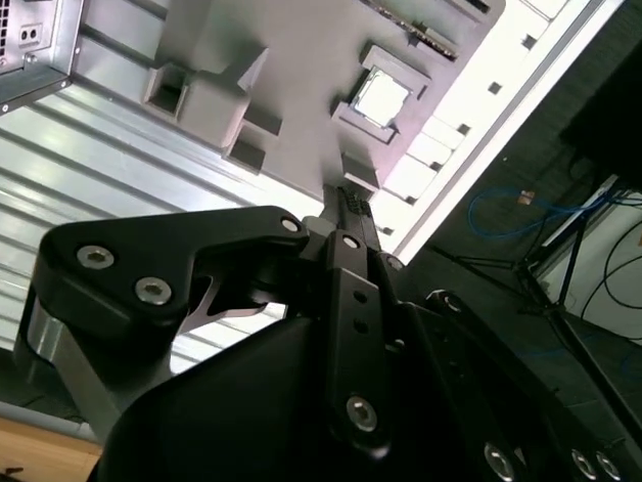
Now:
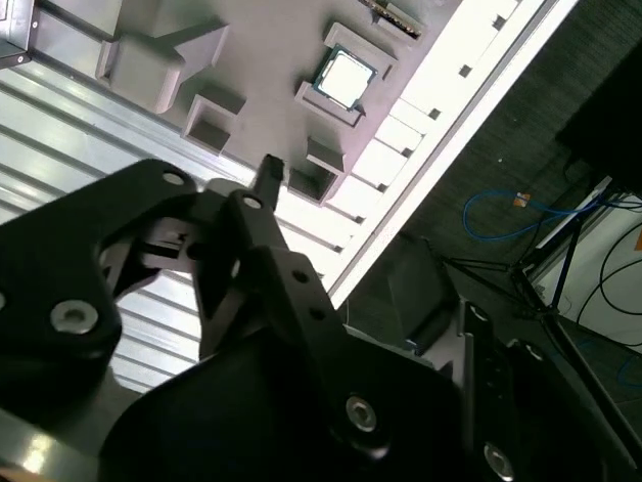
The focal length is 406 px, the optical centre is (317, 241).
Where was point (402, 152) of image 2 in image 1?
[431, 166]
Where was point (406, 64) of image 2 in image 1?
[439, 84]
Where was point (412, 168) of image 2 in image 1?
[441, 181]
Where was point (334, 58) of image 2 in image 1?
[371, 79]
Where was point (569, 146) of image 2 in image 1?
[574, 144]
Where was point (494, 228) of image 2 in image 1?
[499, 226]
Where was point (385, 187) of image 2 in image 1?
[414, 200]
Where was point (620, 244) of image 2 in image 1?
[623, 240]
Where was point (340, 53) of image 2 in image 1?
[377, 74]
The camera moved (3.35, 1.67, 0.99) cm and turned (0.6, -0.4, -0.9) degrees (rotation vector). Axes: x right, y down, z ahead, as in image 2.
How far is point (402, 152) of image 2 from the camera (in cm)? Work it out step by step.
Match in image 1: (431, 166)
Lens distortion: small
Corrected for the turn = (431, 166) rotated by (-0.6, 0.4, 0.9) degrees = (435, 172)
Shift in x = 435 - 402 = 33 px
Pixels from centre = 435 - 317 = 118 px
Depth = (focal length · move right - pixels from centre · move ahead) / shift = (406 · 3.35 - 118 · 0.99) / 33 = (1360.1 - 116.82) / 33 = 1243.28 / 33 = 37.7 cm
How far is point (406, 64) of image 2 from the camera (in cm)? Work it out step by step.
Match in image 1: (439, 84)
Lens distortion: small
Corrected for the turn = (439, 84) rotated by (-0.6, 0.4, 0.9) degrees = (444, 90)
Shift in x = 444 - 406 = 38 px
Pixels from centre = 444 - 317 = 127 px
Depth = (focal length · move right - pixels from centre · move ahead) / shift = (406 · 3.35 - 127 · 0.99) / 38 = (1360.1 - 125.73) / 38 = 1234.37 / 38 = 32.5 cm
